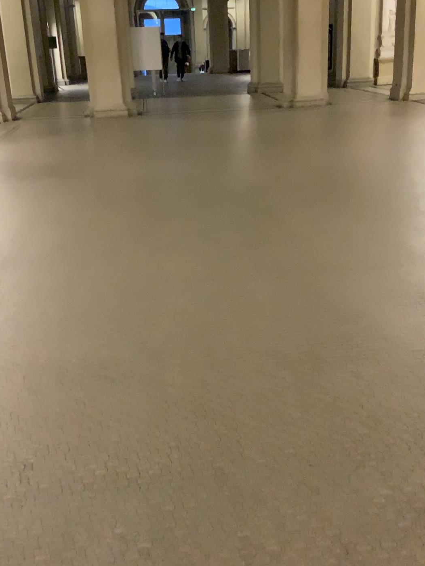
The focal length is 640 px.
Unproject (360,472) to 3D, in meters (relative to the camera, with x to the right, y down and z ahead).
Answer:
(0.53, 0.68, 2.33)

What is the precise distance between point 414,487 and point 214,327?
154 cm

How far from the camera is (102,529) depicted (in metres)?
2.13

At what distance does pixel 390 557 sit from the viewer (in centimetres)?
196

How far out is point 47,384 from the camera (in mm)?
3030

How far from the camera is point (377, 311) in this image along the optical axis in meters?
3.63

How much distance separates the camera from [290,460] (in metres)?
2.42

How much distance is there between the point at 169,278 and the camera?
4.26 m

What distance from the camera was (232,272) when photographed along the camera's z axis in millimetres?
4315

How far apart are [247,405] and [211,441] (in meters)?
0.30

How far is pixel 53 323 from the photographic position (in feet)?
12.0

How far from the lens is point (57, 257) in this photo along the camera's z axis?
15.6ft

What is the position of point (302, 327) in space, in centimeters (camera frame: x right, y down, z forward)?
(49, 24, 349)

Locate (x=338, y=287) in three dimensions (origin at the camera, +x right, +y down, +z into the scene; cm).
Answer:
(78, 3, 399)

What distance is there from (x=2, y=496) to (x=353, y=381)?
1541 mm
